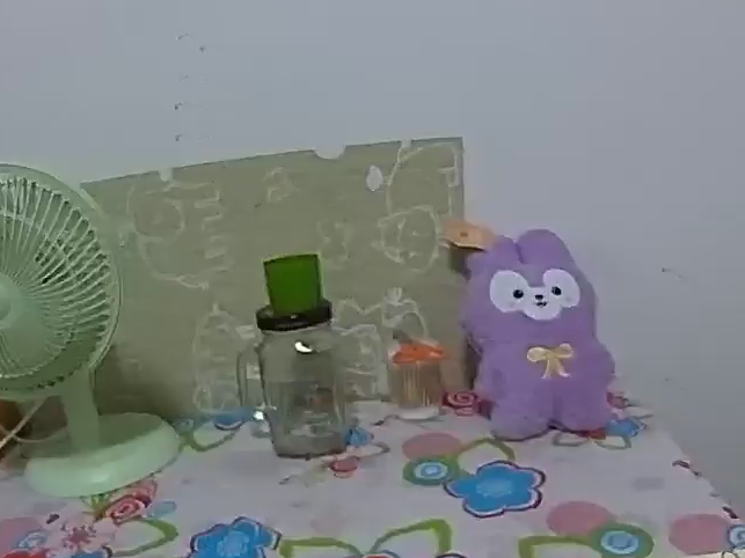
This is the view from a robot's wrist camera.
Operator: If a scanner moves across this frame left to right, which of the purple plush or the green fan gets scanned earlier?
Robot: The green fan
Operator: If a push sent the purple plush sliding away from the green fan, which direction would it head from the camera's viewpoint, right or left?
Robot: Right
